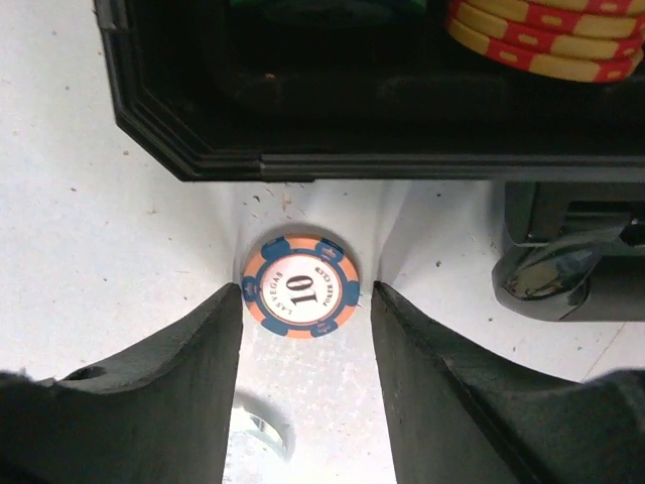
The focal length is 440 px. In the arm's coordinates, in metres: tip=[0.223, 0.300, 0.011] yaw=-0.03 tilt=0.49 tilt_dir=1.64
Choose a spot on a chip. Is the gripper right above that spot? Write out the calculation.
Chip: at (299, 274)
Where the gripper would land: (306, 292)
Error right in the picture ≈ -0.002 m
Error up in the picture ≈ 0.007 m
Picture right, in the arm's axes = (cos(yaw), sin(yaw)) = (cos(-0.03), sin(-0.03)) = (1.000, -0.030)
Picture up, in the arm's axes = (-sin(yaw), cos(yaw)) = (0.030, 1.000)
Move = error right × picture right + error up × picture up = -0.002 × (1.000, -0.030) + 0.007 × (0.030, 1.000) = (-0.002, 0.007) m
New position = tip + move = (0.223, 0.300) + (-0.002, 0.007) = (0.221, 0.307) m
Distance to move = √((-0.002)² + 0.007²) = 0.007 m
Lined up (within 0.02 m)? 0.007 < 0.02, so yes
